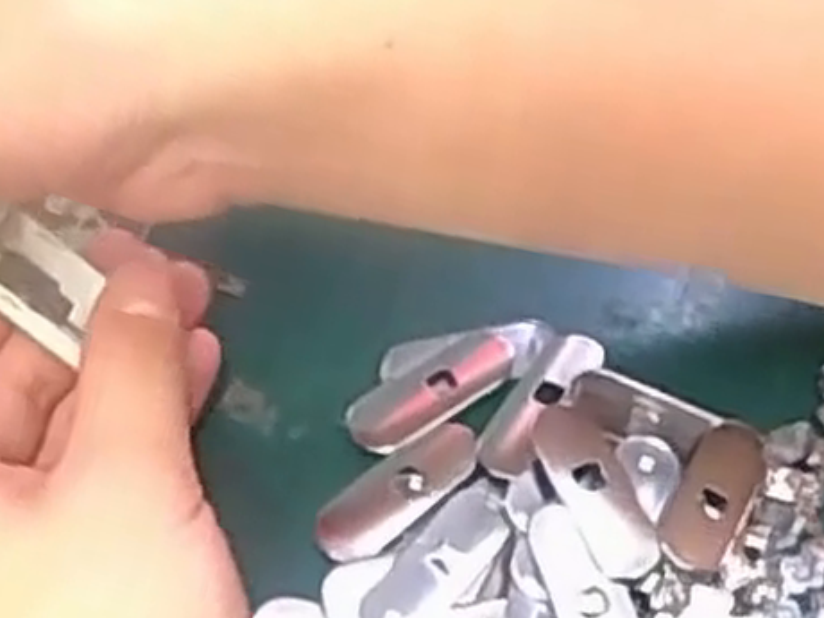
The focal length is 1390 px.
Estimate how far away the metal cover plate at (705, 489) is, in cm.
36.4
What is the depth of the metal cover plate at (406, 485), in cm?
37.3
